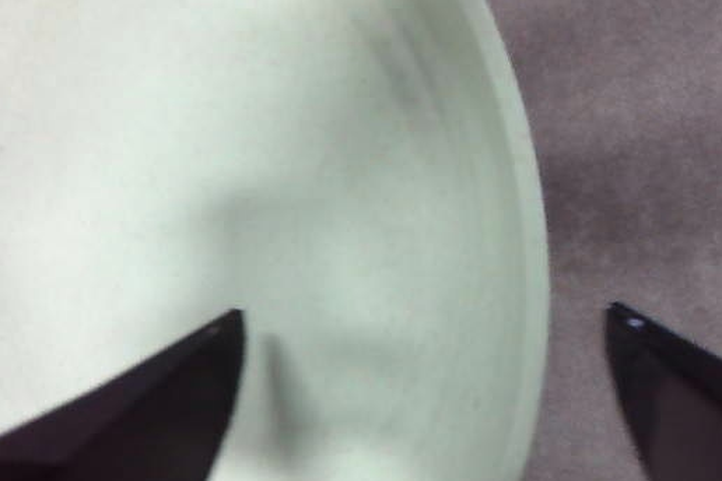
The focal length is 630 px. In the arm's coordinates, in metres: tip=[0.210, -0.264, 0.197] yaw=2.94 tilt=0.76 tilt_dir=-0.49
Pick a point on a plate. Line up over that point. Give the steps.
Plate: at (248, 172)
Spot straight below the gripper: (424, 328)
Error right in the image: about -0.040 m
Error up in the image: about 0.032 m
Image right, in the arm's axes = (cos(yaw), sin(yaw)) = (cos(2.94), sin(2.94)) = (-0.980, 0.200)
Image up, in the arm's axes = (-sin(yaw), cos(yaw)) = (-0.200, -0.980)
Move = error right * image right + error up * image up = -0.040 * (-0.980, 0.200) + 0.032 * (-0.200, -0.980) = (0.033, -0.039) m
New position = tip + move = (0.210, -0.264) + (0.033, -0.039) = (0.243, -0.303) m
Distance to move = sqrt(0.033^2 + (-0.039)^2) = 0.051 m
Lined up to begin with (within 0.02 m)? 0.051 >= 0.02, so no
